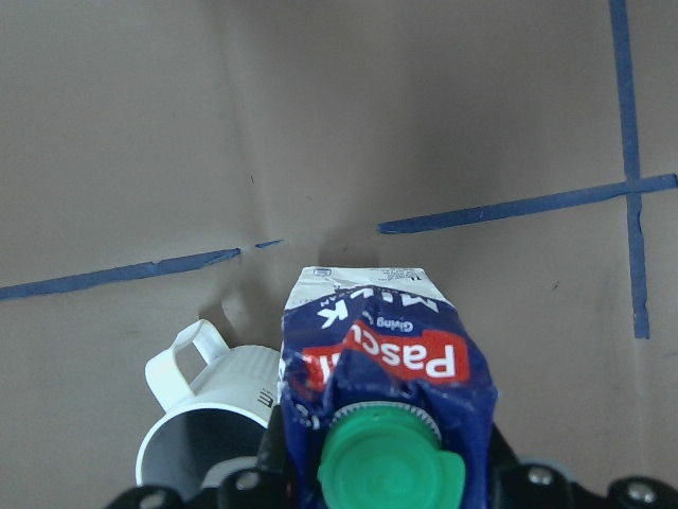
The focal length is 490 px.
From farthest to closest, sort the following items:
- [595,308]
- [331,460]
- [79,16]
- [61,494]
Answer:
[61,494]
[595,308]
[79,16]
[331,460]

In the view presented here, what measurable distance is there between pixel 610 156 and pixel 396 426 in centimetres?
26.6

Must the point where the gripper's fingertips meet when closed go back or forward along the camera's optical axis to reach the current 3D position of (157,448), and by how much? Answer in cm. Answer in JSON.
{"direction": "forward", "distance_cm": 9.5}

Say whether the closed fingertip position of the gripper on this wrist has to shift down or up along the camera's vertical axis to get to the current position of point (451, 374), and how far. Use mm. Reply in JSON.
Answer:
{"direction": "up", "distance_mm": 23}

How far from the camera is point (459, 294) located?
0.33 m

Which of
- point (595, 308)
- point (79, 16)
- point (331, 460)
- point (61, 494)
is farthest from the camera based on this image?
point (61, 494)

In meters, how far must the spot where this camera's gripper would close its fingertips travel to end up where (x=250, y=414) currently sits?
0.10

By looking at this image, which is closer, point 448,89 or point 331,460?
point 331,460

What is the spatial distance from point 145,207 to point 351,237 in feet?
0.44

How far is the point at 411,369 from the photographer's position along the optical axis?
146 mm

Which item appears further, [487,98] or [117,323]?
[117,323]

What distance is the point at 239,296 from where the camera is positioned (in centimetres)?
32.8

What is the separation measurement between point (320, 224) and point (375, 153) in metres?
0.06

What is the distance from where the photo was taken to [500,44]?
0.30 meters

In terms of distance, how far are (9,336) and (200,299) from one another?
0.13 meters

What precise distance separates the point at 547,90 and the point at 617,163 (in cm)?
6.6

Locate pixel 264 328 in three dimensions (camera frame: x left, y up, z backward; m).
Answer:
(0.051, -0.048, -0.331)

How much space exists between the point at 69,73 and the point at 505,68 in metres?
0.27

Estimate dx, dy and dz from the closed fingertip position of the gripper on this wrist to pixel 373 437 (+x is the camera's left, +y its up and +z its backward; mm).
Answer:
(4, 11, 33)

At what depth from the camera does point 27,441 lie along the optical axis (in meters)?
0.34

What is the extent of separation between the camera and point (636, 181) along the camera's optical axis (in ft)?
1.04

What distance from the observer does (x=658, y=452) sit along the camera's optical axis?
34.7 centimetres

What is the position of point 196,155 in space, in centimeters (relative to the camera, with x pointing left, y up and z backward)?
(9.1, 6.4, -31.1)

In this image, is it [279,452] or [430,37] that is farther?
[430,37]

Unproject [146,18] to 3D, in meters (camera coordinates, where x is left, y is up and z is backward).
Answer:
(0.117, 0.144, -0.297)

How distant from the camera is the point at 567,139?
31.1 centimetres

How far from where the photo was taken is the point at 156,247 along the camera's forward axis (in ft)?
1.05
